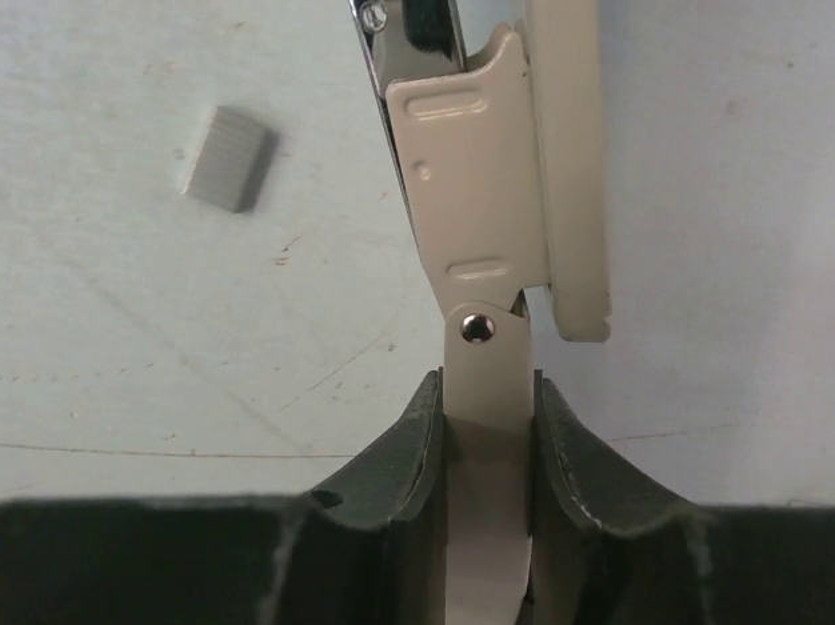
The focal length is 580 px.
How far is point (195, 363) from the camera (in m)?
0.147
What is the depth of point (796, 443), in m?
0.225
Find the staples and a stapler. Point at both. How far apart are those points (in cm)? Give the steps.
Staples: pixel (227, 160), depth ≈ 13.7 cm
Stapler: pixel (568, 160), depth ≈ 9.0 cm
Gap across the image ≈ 7.7 cm
Depth gap = 13.7 − 9.0 = 4.7 cm
Total distance = √(gap across the image² + depth gap²) = √(7.7² + 4.7²) = 9.0 cm
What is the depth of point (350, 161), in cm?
14.9
